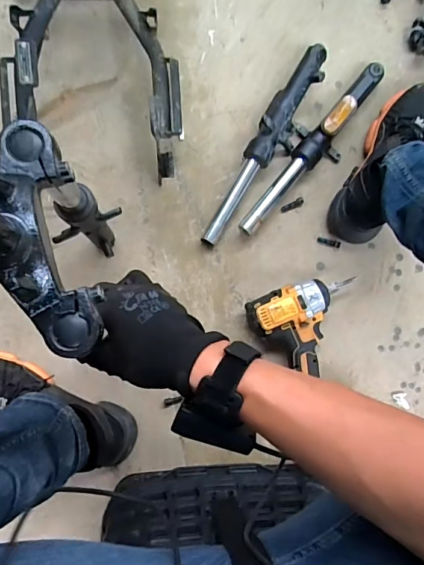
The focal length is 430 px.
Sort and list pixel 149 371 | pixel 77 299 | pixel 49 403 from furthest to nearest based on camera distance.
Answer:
1. pixel 49 403
2. pixel 149 371
3. pixel 77 299

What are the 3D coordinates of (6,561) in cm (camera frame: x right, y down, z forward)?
(-15.3, 20.8, 31.9)

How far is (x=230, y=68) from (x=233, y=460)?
0.629 meters

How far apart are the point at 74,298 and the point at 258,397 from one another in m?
0.150

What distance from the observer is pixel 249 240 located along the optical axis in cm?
68.7

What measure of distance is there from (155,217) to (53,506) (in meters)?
0.470

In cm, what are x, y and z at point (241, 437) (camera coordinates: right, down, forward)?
(2.5, 12.9, 35.6)

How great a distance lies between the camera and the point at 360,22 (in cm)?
73.7

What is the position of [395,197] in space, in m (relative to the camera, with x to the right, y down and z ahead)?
(0.241, -0.112, 0.564)

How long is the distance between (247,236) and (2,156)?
1.405 ft

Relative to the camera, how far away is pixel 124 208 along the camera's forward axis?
682 millimetres

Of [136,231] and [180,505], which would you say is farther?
[136,231]

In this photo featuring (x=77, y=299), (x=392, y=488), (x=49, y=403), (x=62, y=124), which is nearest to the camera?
(x=392, y=488)

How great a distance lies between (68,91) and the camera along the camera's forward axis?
68.1cm

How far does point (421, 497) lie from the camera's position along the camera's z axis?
25.6cm

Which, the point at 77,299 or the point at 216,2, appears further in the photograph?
the point at 216,2

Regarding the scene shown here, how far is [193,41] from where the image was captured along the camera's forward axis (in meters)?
0.713

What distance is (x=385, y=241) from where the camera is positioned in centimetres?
70.2

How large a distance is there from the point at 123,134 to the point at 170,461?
0.519 m

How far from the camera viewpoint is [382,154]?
61.1cm

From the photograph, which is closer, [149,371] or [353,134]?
[149,371]

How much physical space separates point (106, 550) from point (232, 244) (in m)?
0.443

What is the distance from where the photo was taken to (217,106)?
70.7cm
